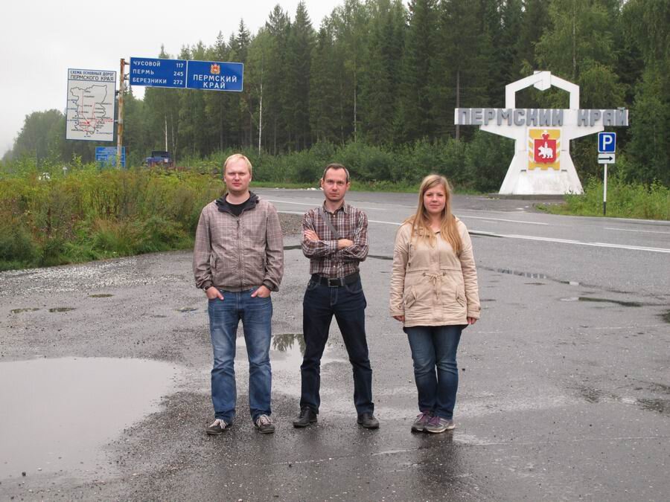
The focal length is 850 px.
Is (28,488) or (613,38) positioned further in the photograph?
(613,38)

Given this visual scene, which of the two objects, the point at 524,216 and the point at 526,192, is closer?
the point at 524,216

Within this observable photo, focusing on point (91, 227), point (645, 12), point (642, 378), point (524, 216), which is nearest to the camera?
point (642, 378)

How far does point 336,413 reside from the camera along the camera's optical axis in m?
5.82

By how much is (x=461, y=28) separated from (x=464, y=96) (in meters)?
5.21

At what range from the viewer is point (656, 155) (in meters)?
51.4

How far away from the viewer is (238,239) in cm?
560

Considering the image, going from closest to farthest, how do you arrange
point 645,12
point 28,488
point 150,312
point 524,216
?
point 28,488, point 150,312, point 524,216, point 645,12

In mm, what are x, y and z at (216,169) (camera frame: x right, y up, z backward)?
(-3086, 2128, -22031)

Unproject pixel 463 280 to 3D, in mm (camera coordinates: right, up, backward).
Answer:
(842, -195, -5559)

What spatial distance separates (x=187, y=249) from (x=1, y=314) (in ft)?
24.5

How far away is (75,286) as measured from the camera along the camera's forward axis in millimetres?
11852

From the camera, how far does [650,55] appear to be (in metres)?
46.9

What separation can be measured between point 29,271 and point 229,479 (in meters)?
10.2

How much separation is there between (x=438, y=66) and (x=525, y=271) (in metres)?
56.4

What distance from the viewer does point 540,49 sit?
5869 centimetres

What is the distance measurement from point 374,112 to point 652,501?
73.2 metres

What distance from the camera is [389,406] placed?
5.95m

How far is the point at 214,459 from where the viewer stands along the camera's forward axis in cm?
483

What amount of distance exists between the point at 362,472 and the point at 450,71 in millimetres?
64396

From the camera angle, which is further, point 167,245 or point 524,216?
point 524,216

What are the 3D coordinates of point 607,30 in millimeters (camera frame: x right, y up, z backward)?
(19249, 15589, -59969)

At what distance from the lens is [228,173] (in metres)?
5.59
